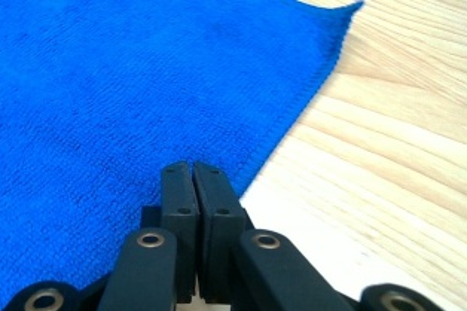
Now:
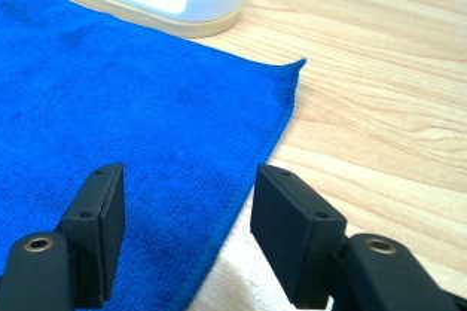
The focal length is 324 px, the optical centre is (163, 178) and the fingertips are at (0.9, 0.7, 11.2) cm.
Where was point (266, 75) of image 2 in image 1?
[311, 18]
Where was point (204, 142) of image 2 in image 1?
[230, 87]
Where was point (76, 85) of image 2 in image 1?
[92, 9]
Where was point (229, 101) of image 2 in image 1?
[264, 45]
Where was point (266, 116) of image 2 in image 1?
[305, 67]
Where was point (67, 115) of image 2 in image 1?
[79, 41]
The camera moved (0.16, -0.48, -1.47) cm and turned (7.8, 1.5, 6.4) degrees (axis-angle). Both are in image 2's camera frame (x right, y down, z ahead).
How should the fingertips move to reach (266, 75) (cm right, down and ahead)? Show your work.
Match in image 1: (311, 18)
Lens distortion: small
With the camera's turn undone = (311, 18) rotated by (-7.8, -1.5, -6.4) degrees = (278, 57)
Parallax in y = 57 - 75 = -18 px
Pixels from centre = 57 - 178 = -121 px
Depth = (focal length * move down - pixels from centre * move ahead) / parallax = (324 * (-0.48) - (-121) * (-1.47)) / (-18) = (-155.52 - 177.87) / (-18) = -333.39 / (-18) = 18.5 cm
Right of the camera = (x - centre x) * depth / focal length = (266 - 163) * 18.5 / 324 = 5.9 cm
Down from the camera = (y - centre y) * depth / focal length = (75 - 178) * 18.5 / 324 = -5.9 cm
Offset = (right, down, depth) - fingertips = (5.9, -5.9, 18.5) - (0.9, 0.7, 11.2) = (5.0, -6.6, 7.3) cm
Between the fingers? no
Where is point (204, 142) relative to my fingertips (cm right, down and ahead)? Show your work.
Match in image 1: (230, 87)
Lens distortion: small
With the camera's turn undone = (230, 87) rotated by (-7.8, -1.5, -6.4) degrees = (212, 127)
Parallax in y = 127 - 142 = -15 px
Pixels from centre = 127 - 178 = -51 px
Depth = (focal length * move down - pixels from centre * move ahead) / parallax = (324 * (-0.48) - (-51) * (-1.47)) / (-15) = (-155.52 - 74.97) / (-15) = -230.49 / (-15) = 15.4 cm
Right of the camera = (x - centre x) * depth / focal length = (204 - 163) * 15.4 / 324 = 1.9 cm
Down from the camera = (y - centre y) * depth / focal length = (142 - 178) * 15.4 / 324 = -1.7 cm
Offset = (right, down, depth) - fingertips = (1.9, -1.7, 15.4) - (0.9, 0.7, 11.2) = (1.0, -2.4, 4.2) cm
Between the fingers? no
